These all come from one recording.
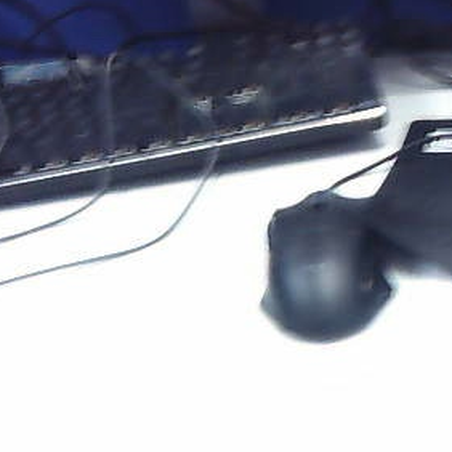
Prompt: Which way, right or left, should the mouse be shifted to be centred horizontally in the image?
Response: left

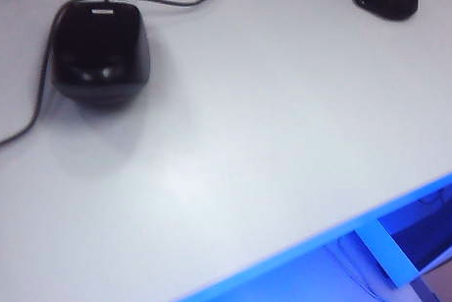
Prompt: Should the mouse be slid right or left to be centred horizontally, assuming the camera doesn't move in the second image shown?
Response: right

